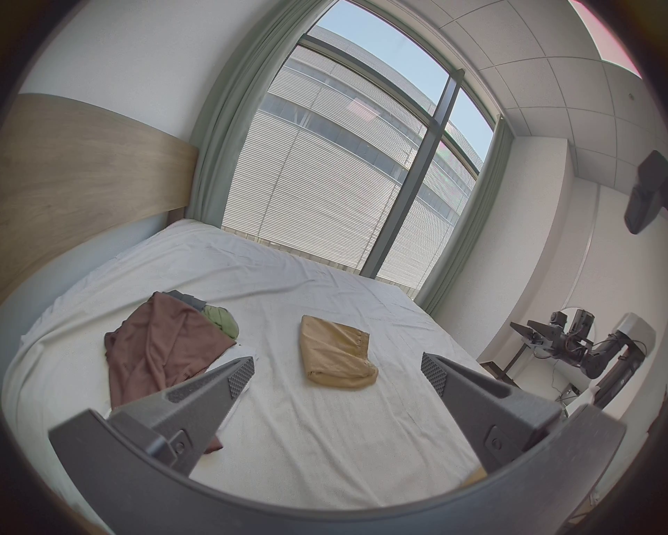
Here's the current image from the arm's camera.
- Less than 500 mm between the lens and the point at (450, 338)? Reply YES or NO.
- NO
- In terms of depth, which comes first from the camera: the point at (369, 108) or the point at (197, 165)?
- the point at (197, 165)
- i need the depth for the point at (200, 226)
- 983 mm
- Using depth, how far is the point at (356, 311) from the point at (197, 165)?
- 1322 mm
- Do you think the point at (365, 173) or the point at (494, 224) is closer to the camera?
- the point at (365, 173)
